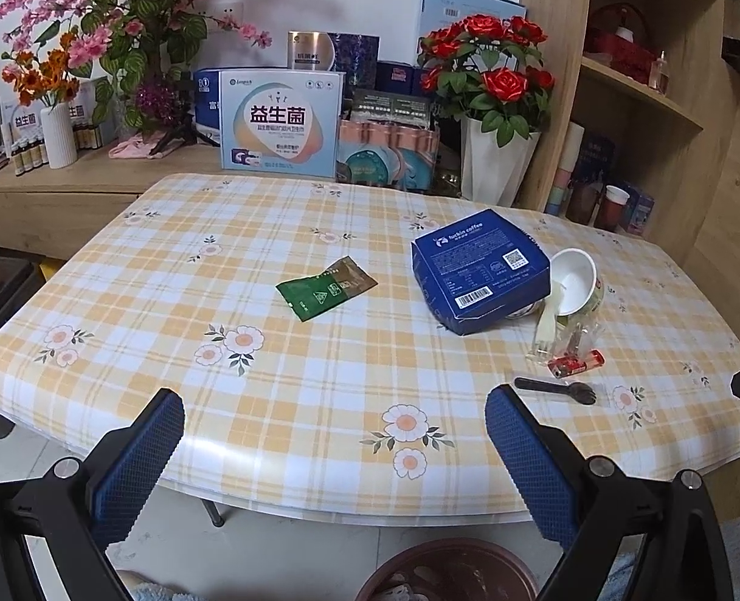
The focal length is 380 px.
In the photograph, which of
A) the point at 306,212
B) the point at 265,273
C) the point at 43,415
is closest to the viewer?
the point at 43,415

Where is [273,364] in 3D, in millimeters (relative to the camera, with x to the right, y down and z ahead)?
(-89, 60, 338)

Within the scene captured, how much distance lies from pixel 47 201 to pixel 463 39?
1.098m

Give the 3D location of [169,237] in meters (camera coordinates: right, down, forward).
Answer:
(-0.290, -0.091, 0.483)

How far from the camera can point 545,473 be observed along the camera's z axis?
0.077 m

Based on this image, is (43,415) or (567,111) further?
(567,111)

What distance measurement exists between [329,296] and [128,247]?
1.011 ft

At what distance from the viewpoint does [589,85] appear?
82.3cm

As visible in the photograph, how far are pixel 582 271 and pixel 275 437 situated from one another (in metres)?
0.392

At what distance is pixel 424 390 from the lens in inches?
13.34

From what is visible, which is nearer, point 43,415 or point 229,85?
point 43,415

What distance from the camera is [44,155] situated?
30.57 inches

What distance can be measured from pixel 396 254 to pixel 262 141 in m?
0.461

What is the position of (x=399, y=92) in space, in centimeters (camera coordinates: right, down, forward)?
(8.4, -52.1, 83.8)

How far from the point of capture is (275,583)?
53.1cm

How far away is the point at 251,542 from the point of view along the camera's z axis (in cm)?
59.0

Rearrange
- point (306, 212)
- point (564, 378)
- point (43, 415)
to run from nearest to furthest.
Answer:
point (43, 415), point (564, 378), point (306, 212)

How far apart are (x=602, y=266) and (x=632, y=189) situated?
43.9 cm

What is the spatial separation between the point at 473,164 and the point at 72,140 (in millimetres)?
1124

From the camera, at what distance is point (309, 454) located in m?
0.272

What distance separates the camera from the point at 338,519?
257 millimetres

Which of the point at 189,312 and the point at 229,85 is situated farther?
the point at 229,85

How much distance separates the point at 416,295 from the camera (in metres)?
0.452
